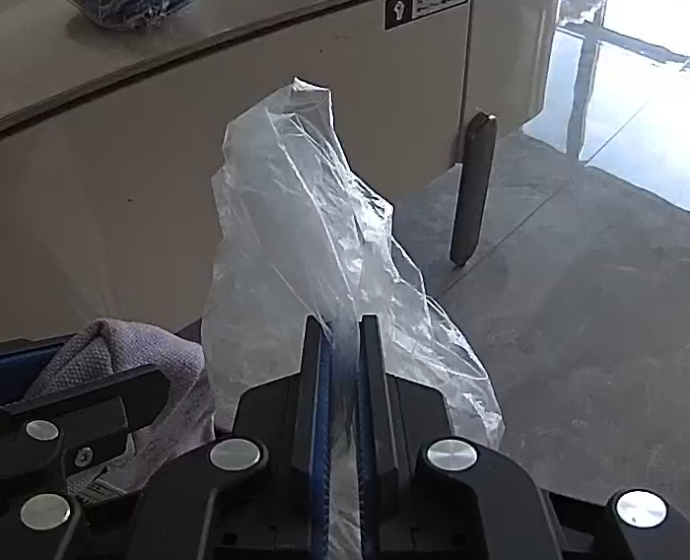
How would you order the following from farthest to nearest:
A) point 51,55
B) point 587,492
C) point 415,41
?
1. point 587,492
2. point 415,41
3. point 51,55

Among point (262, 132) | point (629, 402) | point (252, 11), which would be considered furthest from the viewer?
point (629, 402)

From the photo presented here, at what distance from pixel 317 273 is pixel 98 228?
12.35 inches

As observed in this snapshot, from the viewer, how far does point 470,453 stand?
0.083 meters

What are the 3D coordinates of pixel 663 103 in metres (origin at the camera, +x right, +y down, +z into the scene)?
(0.712, -0.370, 1.166)

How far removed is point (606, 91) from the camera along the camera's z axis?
1189 millimetres

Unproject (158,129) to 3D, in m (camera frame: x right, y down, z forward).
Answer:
(-0.125, -0.097, 0.379)

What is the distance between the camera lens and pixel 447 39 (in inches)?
21.09

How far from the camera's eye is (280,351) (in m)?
0.122

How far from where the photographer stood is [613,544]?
6.7 cm

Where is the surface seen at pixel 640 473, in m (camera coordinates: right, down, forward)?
(0.307, 0.214, 0.563)

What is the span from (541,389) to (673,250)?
1.144 feet

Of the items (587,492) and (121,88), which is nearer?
(121,88)

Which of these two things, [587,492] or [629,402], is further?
[629,402]

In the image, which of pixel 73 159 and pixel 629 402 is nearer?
pixel 73 159

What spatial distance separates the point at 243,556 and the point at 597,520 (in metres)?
0.048

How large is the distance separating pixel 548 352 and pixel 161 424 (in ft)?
2.024

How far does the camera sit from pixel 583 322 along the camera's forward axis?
0.719m

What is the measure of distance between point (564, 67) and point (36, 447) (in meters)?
1.404

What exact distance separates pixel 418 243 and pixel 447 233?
4.8 cm

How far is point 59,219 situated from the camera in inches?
14.31

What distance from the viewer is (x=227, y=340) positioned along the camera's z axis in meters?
0.123

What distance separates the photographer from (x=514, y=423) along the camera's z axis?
62.5cm
